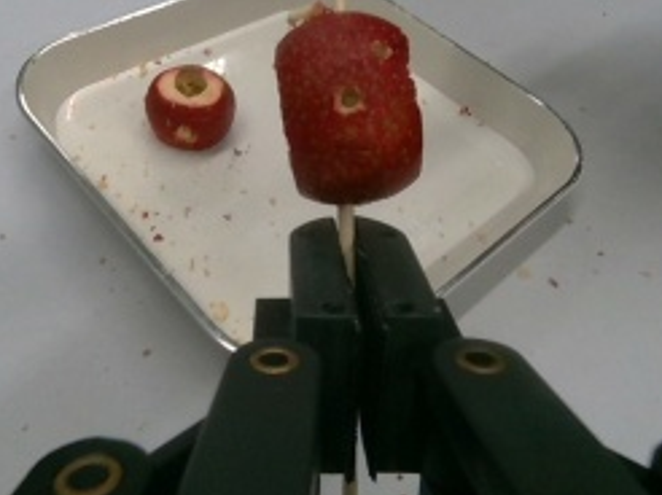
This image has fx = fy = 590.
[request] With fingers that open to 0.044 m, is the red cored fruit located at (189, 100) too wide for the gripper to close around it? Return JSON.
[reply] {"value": false}
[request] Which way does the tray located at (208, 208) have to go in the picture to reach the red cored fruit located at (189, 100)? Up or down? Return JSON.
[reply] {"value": "up"}
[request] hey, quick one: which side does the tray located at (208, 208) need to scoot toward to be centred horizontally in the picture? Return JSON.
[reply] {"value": "right"}
